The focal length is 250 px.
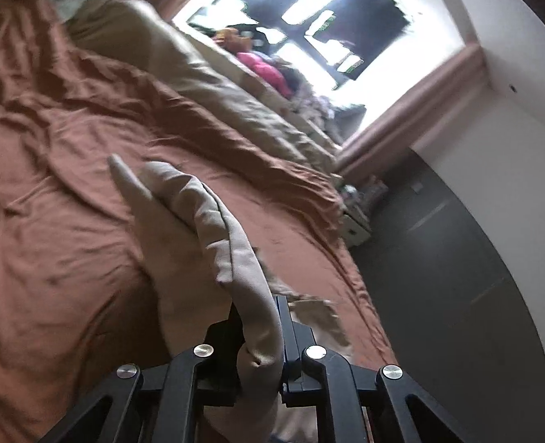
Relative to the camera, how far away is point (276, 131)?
3.512 feet

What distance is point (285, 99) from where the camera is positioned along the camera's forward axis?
155.1 centimetres

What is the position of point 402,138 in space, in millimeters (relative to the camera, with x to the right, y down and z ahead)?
(1000, -648, 1684)

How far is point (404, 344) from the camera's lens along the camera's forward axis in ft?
4.376

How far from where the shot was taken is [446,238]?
143.3cm

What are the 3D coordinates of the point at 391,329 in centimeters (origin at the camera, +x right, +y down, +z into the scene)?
(81.5, 71.2, 145.1)

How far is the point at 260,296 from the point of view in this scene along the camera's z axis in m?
0.084

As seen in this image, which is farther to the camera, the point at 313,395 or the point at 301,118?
the point at 301,118

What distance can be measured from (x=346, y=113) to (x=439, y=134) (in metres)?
0.833

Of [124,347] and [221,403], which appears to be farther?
[124,347]

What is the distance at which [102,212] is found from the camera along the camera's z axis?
13.72 inches

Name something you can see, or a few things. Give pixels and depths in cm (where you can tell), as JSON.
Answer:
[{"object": "tan duvet", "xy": [214, 88], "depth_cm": 90.1}, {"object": "bright window", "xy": [317, 14]}]

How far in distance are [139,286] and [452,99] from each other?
222.1 cm

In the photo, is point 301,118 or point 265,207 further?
point 301,118

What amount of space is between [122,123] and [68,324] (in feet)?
1.692

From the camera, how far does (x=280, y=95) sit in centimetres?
153.3

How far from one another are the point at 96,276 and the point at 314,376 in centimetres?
31.9

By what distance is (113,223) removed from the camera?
35.0 cm
